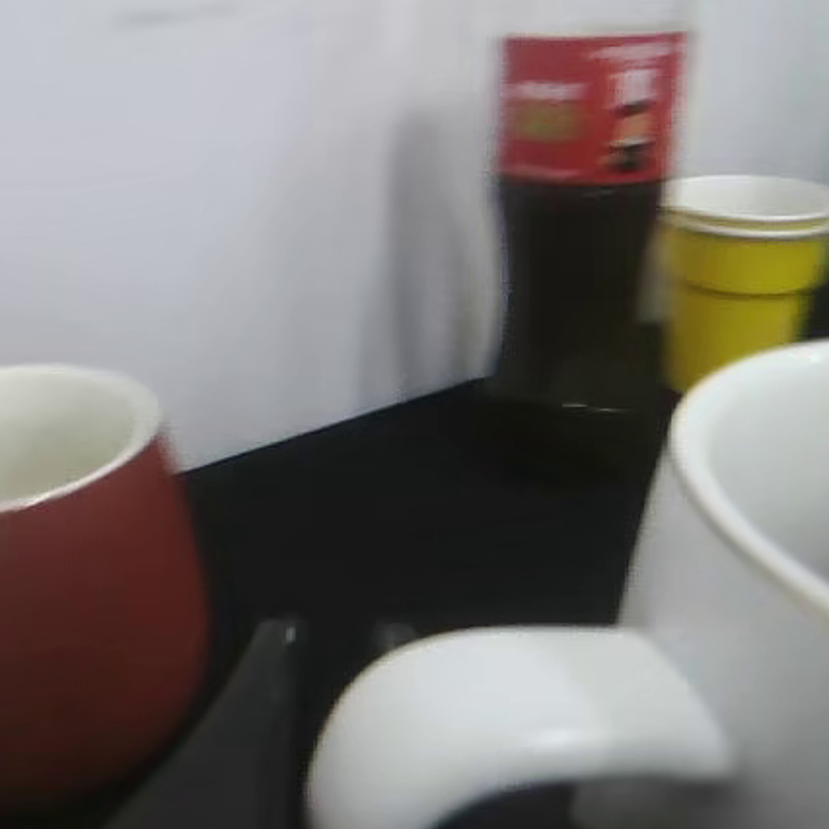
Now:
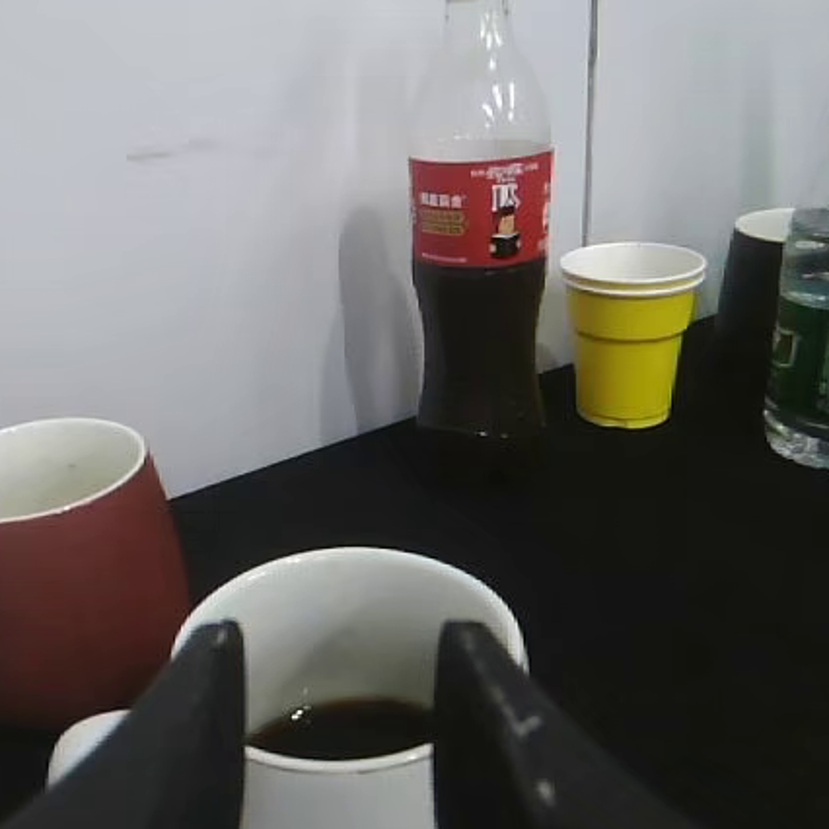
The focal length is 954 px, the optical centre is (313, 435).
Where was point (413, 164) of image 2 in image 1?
[502, 45]
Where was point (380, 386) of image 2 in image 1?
[428, 344]
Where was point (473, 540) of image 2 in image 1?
[567, 542]
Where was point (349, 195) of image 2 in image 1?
[406, 96]
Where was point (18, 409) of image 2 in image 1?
out of view
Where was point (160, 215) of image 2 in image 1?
[167, 104]
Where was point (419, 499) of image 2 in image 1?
[487, 486]
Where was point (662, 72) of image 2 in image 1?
out of view
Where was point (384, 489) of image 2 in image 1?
[440, 472]
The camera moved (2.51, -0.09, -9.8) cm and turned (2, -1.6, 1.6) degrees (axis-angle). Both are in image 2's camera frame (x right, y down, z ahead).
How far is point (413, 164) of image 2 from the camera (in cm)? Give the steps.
Same point in image 1: (502, 45)
Lens distortion: small
With the camera's turn undone = (502, 45) rotated by (-2, 1.6, -1.6) degrees = (517, 76)
Shift in x = 517 - 413 = 104 px
Pixels from centre = 517 - 313 = 204 px
Depth = (focal length * move right - pixels from centre * move ahead) / shift = (954 * 2.51 - 204 * (-9.8)) / 104 = (2394.54 - (-1999.2)) / 104 = 4393.74 / 104 = 42.2 cm
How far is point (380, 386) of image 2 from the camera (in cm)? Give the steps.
Same point in image 1: (428, 344)
Lens distortion: small
With the camera's turn undone = (428, 344) rotated by (-2, 1.6, -1.6) degrees = (453, 374)
Shift in x = 453 - 380 = 73 px
Pixels from centre = 453 - 313 = 140 px
Depth = (focal length * move right - pixels from centre * move ahead) / shift = (954 * 2.51 - 140 * (-9.8)) / 73 = (2394.54 - (-1372)) / 73 = 3766.54 / 73 = 51.6 cm
